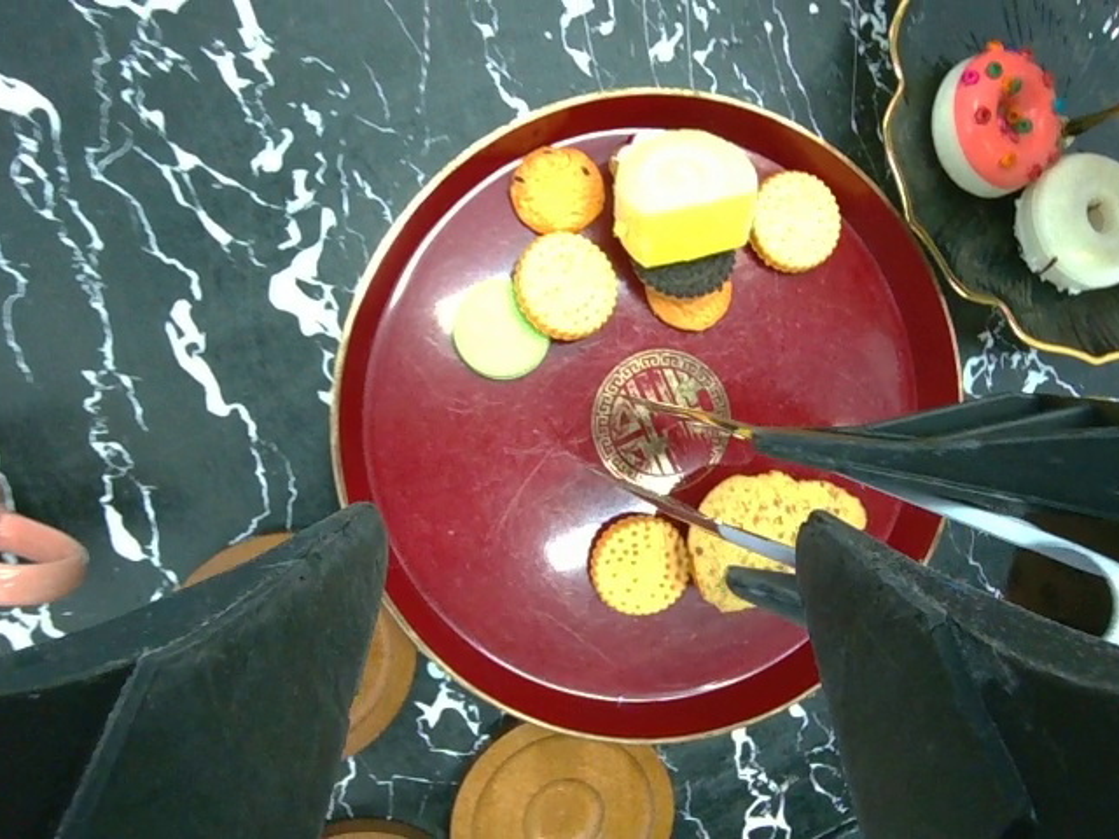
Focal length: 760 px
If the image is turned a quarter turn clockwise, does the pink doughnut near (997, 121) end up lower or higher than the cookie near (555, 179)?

lower

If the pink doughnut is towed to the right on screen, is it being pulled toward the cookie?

no

